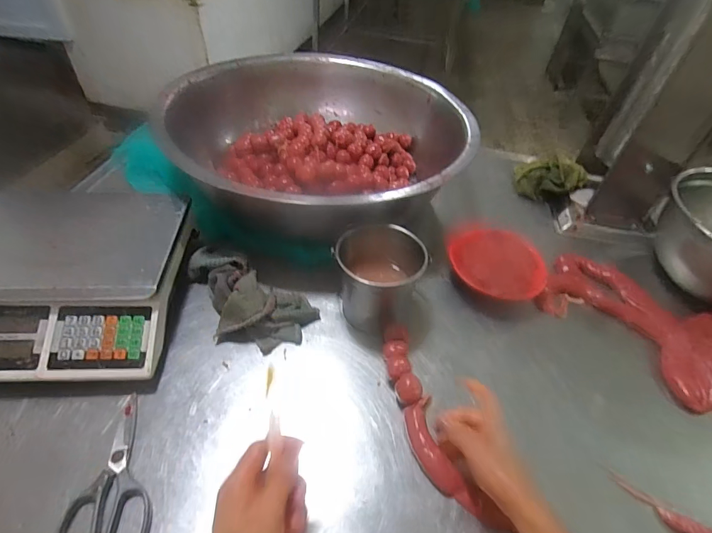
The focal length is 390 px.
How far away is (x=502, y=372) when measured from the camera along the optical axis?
23.91 inches

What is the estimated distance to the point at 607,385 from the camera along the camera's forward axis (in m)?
0.599

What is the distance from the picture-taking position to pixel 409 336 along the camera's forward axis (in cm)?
60.2

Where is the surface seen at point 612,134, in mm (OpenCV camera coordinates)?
(533, -275, 817)

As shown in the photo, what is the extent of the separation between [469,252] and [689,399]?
1.296 ft

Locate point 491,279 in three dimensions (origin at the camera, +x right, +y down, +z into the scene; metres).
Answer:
(0.251, 0.024, 0.728)

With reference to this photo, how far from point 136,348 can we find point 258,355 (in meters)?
0.165

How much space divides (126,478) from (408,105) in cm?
93.0

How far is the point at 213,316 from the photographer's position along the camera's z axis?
0.643 metres

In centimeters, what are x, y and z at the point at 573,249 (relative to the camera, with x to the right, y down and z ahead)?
(46.7, -3.6, 84.2)

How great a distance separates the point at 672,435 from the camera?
1.844ft

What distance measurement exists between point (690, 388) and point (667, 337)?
101mm

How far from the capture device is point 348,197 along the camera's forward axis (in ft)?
2.112

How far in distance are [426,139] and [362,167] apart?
0.191 metres

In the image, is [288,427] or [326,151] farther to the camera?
[326,151]

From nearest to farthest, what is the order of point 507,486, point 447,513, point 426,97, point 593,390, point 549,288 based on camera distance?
point 507,486, point 447,513, point 593,390, point 549,288, point 426,97

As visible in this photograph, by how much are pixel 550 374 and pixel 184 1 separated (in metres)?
2.375

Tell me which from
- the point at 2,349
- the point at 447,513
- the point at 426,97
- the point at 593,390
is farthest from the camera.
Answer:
the point at 426,97

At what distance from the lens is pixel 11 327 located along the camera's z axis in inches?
20.75

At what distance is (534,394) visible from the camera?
0.585 m

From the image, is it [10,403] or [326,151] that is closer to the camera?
[10,403]

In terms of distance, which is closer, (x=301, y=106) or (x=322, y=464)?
(x=322, y=464)

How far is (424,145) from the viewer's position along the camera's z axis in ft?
3.132
